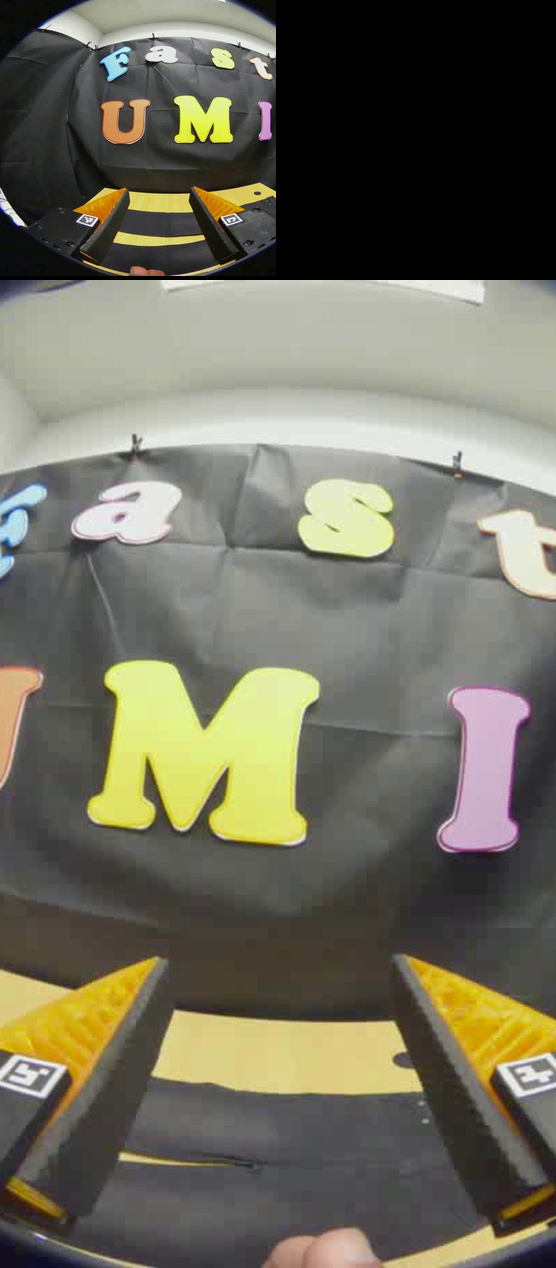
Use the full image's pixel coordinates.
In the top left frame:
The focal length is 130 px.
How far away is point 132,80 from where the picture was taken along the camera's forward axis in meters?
0.716

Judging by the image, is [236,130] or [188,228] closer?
[188,228]

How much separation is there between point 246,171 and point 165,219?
0.617 metres

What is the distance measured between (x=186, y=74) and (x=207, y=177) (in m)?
0.731

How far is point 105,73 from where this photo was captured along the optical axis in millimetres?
776

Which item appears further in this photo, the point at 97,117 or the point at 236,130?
the point at 97,117

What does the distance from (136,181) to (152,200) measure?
17.4 cm

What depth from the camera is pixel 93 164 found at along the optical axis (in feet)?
2.515

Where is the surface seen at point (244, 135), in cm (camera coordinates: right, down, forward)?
(61.4, -2.1, 51.8)

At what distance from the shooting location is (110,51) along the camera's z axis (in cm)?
77.7

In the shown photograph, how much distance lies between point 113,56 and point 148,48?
0.916 feet

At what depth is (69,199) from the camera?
67.3 cm

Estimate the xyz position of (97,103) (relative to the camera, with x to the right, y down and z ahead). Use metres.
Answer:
(-0.281, -0.254, 0.767)

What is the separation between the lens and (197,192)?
0.114 metres

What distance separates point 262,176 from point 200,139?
0.619 m

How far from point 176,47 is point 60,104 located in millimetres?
985

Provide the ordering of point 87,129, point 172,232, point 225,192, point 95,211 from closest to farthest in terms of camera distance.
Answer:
point 95,211 < point 172,232 < point 225,192 < point 87,129

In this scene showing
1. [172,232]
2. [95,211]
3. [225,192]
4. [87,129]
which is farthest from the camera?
[87,129]

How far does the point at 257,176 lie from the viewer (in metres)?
0.495

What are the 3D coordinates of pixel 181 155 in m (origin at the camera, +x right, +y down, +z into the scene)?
(0.230, 0.104, 0.618)

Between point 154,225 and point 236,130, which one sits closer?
point 154,225

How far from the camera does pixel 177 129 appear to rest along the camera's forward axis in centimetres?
63.6

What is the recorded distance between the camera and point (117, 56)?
76.3 cm
